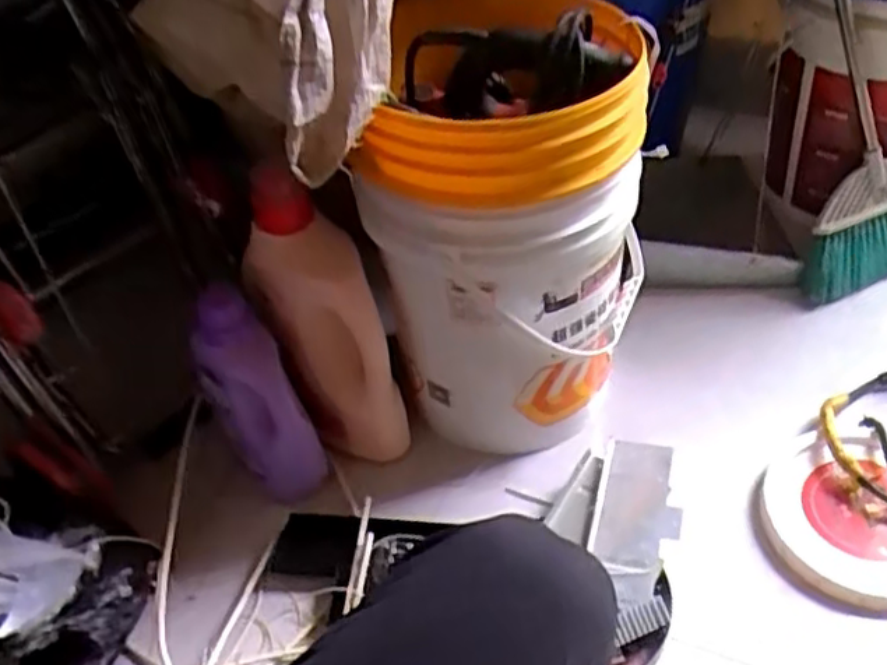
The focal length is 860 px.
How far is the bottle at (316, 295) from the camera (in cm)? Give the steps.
Edge pixels: (254, 167), (396, 459)
True size: about 36.3 cm
Size in the image = sqrt((396 - 254)^2 + (459 - 167)^2) = 325 px
Distance from the camera = focal length * true size / size in the image = 860 * 36.3 / 325 = 96.1 cm
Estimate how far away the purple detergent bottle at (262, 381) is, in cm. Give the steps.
Edge pixels: (205, 288), (300, 499)
True size: about 25.8 cm
Size in the image = sqrt((300 - 205)^2 + (499 - 288)^2) = 231 px
Distance from the camera = focal length * true size / size in the image = 860 * 25.8 / 231 = 96.1 cm
